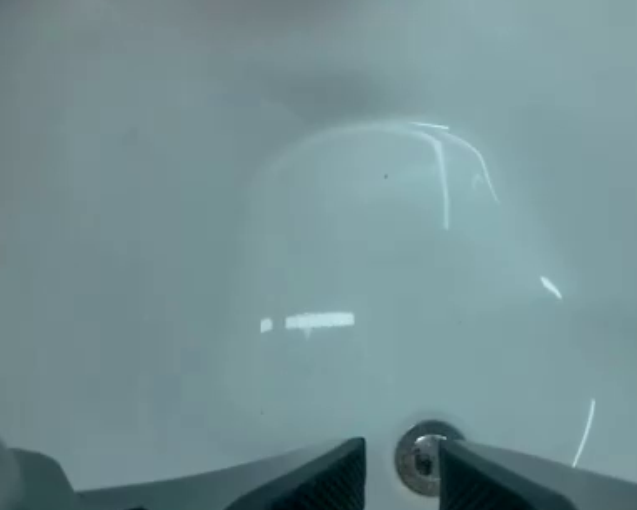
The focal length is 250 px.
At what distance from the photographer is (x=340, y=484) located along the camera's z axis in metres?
0.074

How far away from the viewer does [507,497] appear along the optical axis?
1.34 inches

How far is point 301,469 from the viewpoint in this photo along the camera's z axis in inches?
2.73

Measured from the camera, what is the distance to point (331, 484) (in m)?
0.069

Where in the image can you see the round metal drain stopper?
[428,462]

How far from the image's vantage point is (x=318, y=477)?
63mm

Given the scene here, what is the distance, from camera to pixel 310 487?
5.8cm

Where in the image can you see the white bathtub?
(397, 226)
